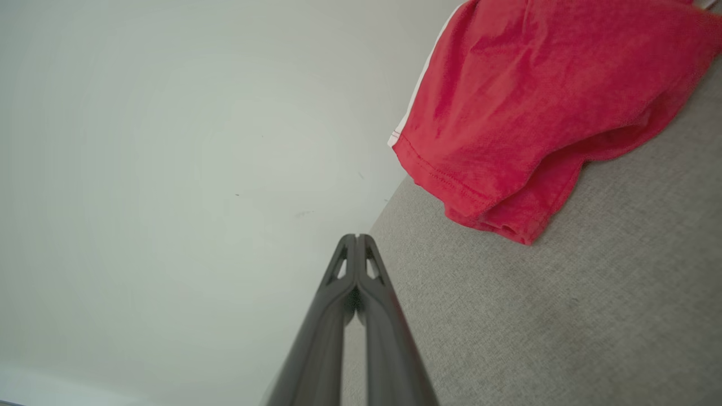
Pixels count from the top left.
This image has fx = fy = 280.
Q1. Would the point at 539,14 be farther from the viewpoint than the point at 194,110?
A1. No

Q2. Range to the point at 169,154? In centimeters, please. Leave out the unit.
A2. 63.6

Q3. So how far away from us is the point at 343,128 in this picture? In centimeters, please. Leave out the unit.
A3. 62.1

Q4. I'm wondering how far the point at 109,30 is from the point at 343,128. In centimeters, please. Leave out the unit.
A4. 48.7

Q5. Which is at a greater distance from the camera, the point at 109,30 or the point at 114,210?
A5. point at 114,210

Q6. Not the pixel distance, the real one: how far is the point at 415,211 from the point at 194,110? In centimeters, please. Leave out the unit.
A6. 54.7

Q7. Find the depth of the point at 415,211. In centimeters, please. Leave out the unit.
A7. 34.3

